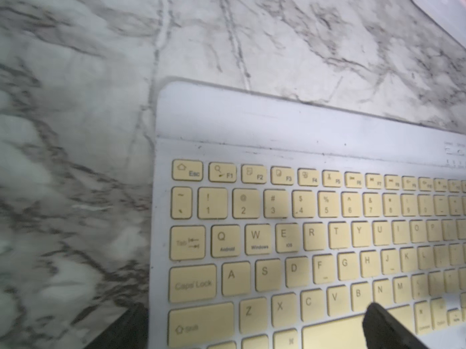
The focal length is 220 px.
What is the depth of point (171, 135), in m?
0.10
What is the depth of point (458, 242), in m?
0.17
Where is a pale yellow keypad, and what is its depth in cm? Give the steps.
Location: (186, 169)
Opposite edges: (172, 169), (202, 171)
Span in the image = √((202 − 172)² + (171 − 169)²) = 30 px
True span ≈ 1.3 cm
Depth = focal length × true span ÷ span in the image = 220 × 1.3 ÷ 30 = 9.5 cm
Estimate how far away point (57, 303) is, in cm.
8.2
